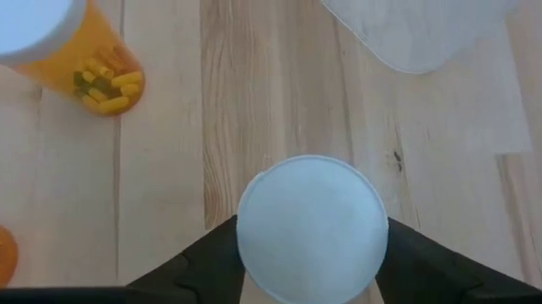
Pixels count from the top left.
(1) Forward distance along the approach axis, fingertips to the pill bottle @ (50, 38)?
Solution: It's 1.6 centimetres.
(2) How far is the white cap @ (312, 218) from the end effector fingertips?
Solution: Approximately 1.9 centimetres.
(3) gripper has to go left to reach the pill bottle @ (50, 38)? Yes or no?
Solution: Yes.
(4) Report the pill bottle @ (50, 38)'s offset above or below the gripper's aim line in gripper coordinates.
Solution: Go 6.2 centimetres up.
